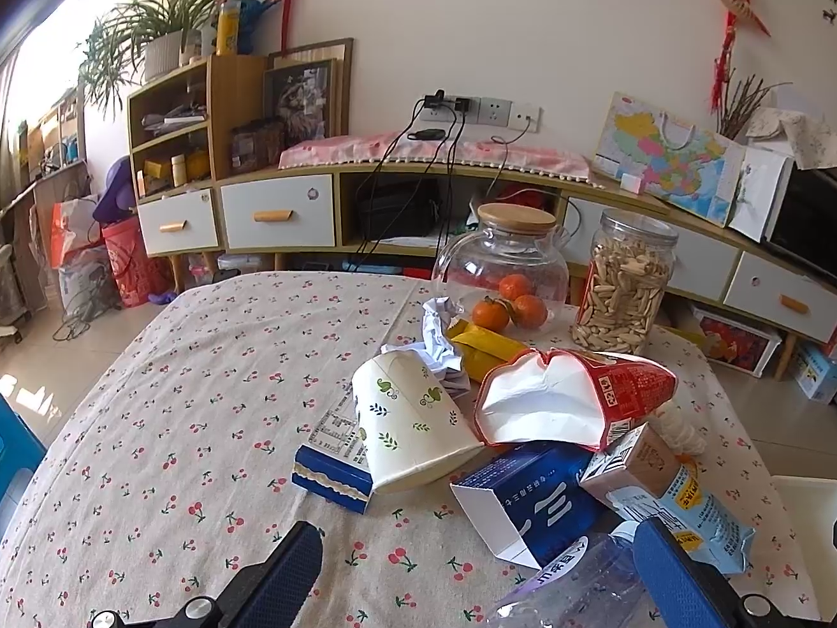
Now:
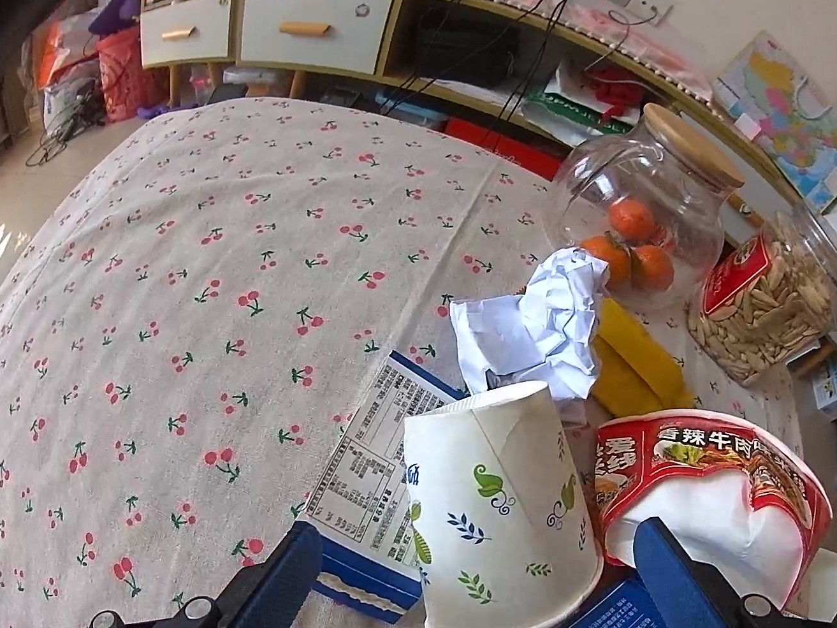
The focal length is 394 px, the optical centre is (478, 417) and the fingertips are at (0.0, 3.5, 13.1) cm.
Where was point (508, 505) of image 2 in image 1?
[395, 393]
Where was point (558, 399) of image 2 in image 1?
[439, 371]
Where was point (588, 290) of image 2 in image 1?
[435, 310]
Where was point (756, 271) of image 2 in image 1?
[590, 274]
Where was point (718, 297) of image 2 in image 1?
[582, 308]
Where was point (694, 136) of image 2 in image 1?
[503, 210]
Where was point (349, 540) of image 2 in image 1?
[331, 453]
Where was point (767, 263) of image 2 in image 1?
[593, 265]
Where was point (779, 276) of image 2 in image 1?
[603, 268]
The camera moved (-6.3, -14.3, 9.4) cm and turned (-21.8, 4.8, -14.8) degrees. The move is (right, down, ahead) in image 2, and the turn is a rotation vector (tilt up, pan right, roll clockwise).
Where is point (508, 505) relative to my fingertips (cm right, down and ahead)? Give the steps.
In image 1: (395, 393)
Lens distortion: small
Corrected for the turn = (395, 393) rotated by (21.8, -4.8, 14.8) degrees = (379, 201)
Disparity in y = 201 - 505 = -304 px
Pixels from centre = 201 - 417 = -216 px
Depth = (focal length × move down - pixels from centre × move ahead) / disparity = (394 × (-14.3) - (-216) × 9.4) / (-304) = (-5634.2 - (-2030.4)) / (-304) = -3603.8 / (-304) = 11.9 cm
Right of the camera = (x - centre x) × depth / focal length = (508 - 478) × 11.9 / 394 = 0.9 cm
Down from the camera = (y - centre y) × depth / focal length = (505 - 417) × 11.9 / 394 = 2.7 cm
Offset = (right, down, depth) - fingertips = (0.9, 2.7, 11.9) - (0.0, 3.5, 13.1) = (0.9, -0.8, -1.2) cm
Is that point where the fingertips would close? maybe
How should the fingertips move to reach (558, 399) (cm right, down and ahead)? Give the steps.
In image 1: (439, 371)
Lens distortion: small
Corrected for the turn = (439, 371) rotated by (21.8, -4.8, 14.8) degrees = (434, 189)
Disparity in y = 189 - 399 = -210 px
Pixels from centre = 189 - 417 = -228 px
Depth = (focal length × move down - pixels from centre × move ahead) / disparity = (394 × (-14.3) - (-228) × 9.4) / (-210) = (-5634.2 - (-2143.2)) / (-210) = -3491 / (-210) = 16.6 cm
Right of the camera = (x - centre x) × depth / focal length = (558 - 478) × 16.6 / 394 = 3.4 cm
Down from the camera = (y - centre y) × depth / focal length = (399 - 417) × 16.6 / 394 = -0.8 cm
Offset = (right, down, depth) - fingertips = (3.4, -0.8, 16.6) - (0.0, 3.5, 13.1) = (3.4, -4.3, 3.5) cm
Is that point where the fingertips would close? no
